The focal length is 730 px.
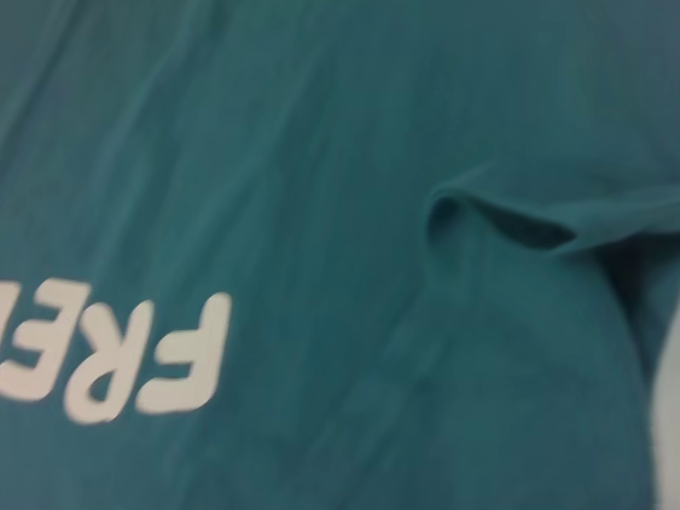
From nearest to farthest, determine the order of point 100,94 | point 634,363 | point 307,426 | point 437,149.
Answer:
point 634,363 < point 307,426 < point 437,149 < point 100,94

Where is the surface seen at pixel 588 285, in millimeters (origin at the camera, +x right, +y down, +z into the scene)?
(75, 9, 222)

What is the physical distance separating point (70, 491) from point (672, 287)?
22.0 cm

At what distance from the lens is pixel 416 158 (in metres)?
0.283

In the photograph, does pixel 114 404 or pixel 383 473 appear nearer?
pixel 383 473

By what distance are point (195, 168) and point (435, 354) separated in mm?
150

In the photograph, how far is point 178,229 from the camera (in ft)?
1.034

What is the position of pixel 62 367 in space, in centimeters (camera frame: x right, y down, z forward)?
(-11.4, 4.7, 30.3)

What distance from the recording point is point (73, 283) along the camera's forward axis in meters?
0.325

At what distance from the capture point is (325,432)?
0.794 ft

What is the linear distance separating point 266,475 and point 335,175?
0.119 meters

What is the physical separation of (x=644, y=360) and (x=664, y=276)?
0.089 ft

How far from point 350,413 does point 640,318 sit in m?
0.095

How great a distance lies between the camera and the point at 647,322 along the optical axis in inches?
8.66

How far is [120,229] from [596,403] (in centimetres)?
21.8

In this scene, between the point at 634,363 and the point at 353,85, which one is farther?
the point at 353,85

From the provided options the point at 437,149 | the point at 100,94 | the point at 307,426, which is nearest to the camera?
the point at 307,426

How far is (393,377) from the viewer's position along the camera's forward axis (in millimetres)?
241

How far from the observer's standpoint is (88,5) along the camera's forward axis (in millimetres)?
429

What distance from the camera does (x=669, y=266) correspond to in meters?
0.224

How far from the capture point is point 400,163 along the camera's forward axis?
28.5 centimetres

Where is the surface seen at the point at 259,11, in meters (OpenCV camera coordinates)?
(-0.040, -0.121, 0.366)

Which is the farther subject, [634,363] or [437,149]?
[437,149]
